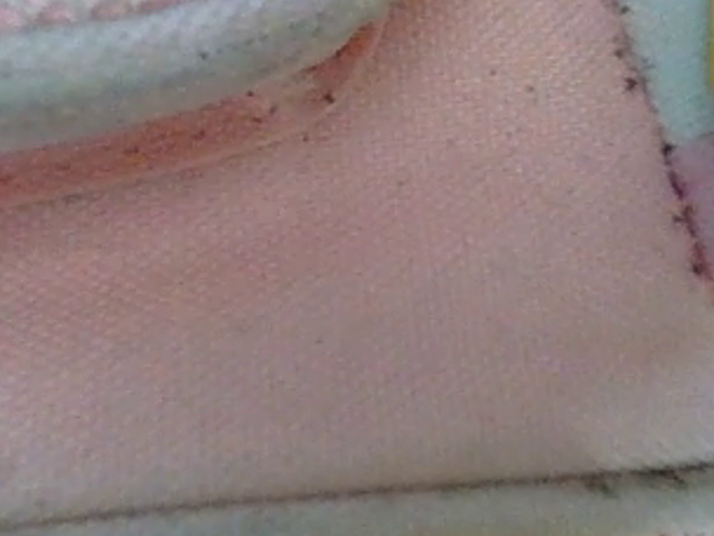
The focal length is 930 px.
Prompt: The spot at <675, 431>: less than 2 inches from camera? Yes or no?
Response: no

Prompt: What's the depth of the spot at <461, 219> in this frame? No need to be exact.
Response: 3 inches

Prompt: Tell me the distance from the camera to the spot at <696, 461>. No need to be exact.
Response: 3 inches

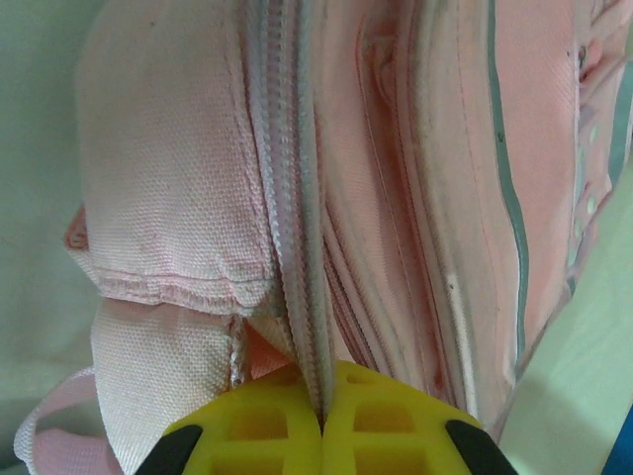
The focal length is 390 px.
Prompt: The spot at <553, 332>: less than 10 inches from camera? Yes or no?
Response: no

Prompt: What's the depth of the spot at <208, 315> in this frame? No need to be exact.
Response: 3 inches

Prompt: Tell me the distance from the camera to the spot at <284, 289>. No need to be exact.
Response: 3 inches

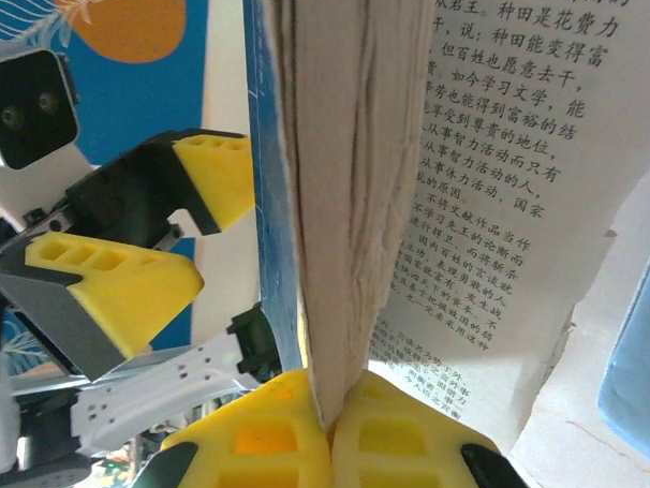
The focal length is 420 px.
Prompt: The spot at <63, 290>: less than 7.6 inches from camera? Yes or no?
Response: yes

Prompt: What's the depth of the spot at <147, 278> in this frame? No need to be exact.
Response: 6 inches

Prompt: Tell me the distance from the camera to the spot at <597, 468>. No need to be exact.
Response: 11 inches

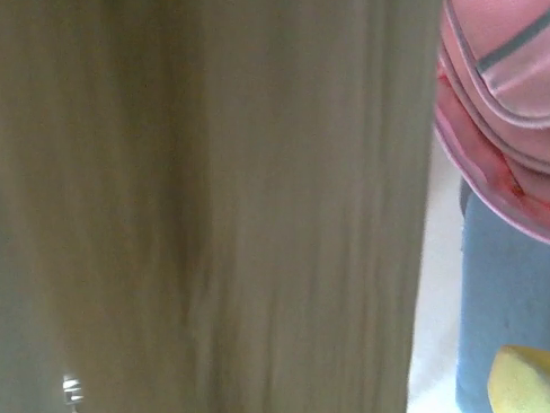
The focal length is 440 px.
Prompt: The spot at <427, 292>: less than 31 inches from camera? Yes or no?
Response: yes

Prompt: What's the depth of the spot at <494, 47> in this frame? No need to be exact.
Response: 10 inches

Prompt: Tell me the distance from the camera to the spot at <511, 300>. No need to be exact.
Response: 11 inches

